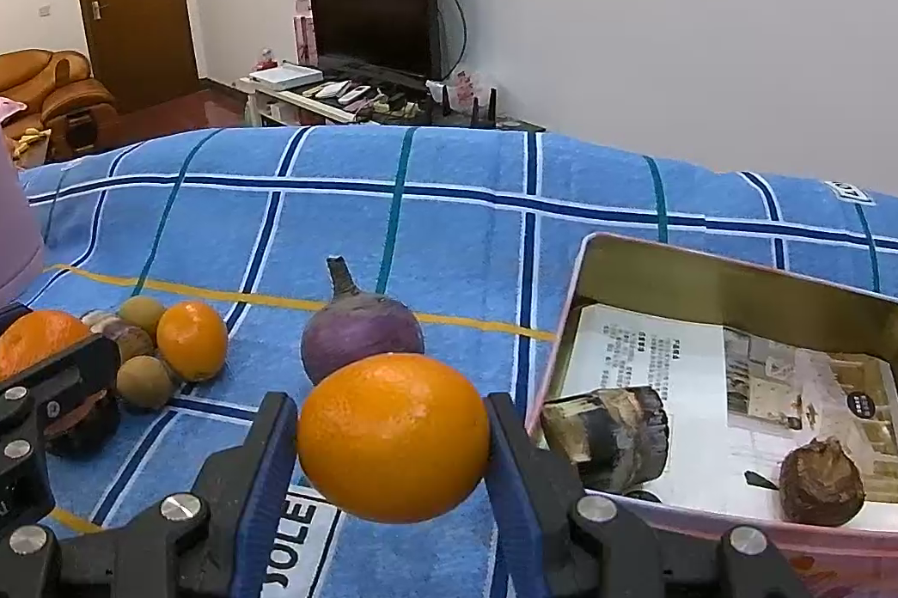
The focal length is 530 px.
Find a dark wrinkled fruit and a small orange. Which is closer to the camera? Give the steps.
Dark wrinkled fruit: pixel (809, 475), depth ~ 13.9 cm
Small orange: pixel (394, 440), depth ~ 9.3 cm
Compare the depths: 9.3 < 13.9
Closer: small orange
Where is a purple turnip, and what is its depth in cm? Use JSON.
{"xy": [360, 324], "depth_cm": 21.1}
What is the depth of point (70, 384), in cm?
13.5
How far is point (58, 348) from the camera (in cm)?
15.4
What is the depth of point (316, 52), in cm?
227.7
